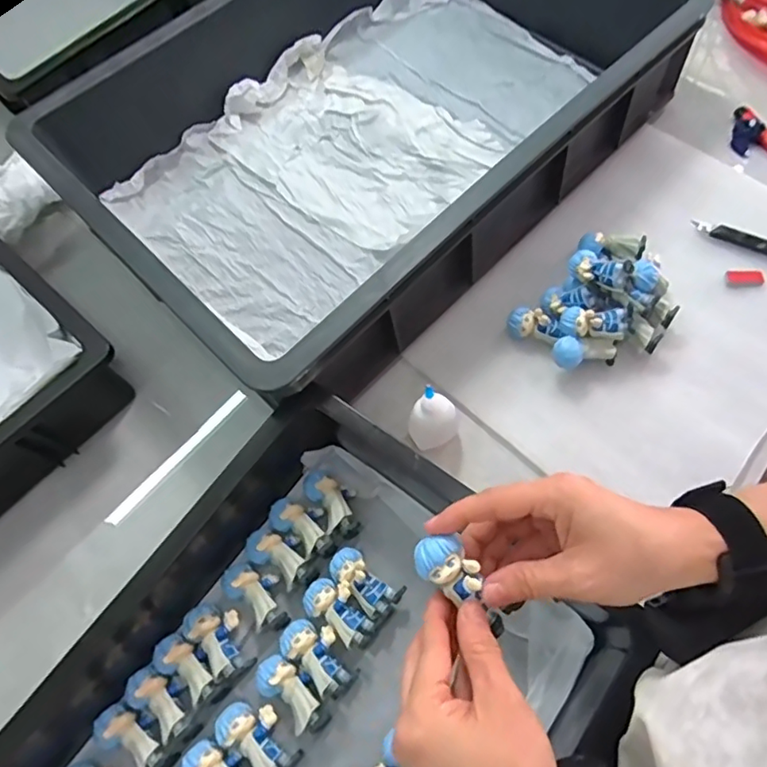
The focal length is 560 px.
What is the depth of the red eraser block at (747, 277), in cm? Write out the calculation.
Opposite edges: (724, 279), (764, 277)
Actual span ≈ 4.0 cm
Apparent span = √((764 - 724)² + (279 - 277)²) = 40 px
Distance = focal length × actual span / apparent span = 560 × 4.0 / 40 = 56.0 cm
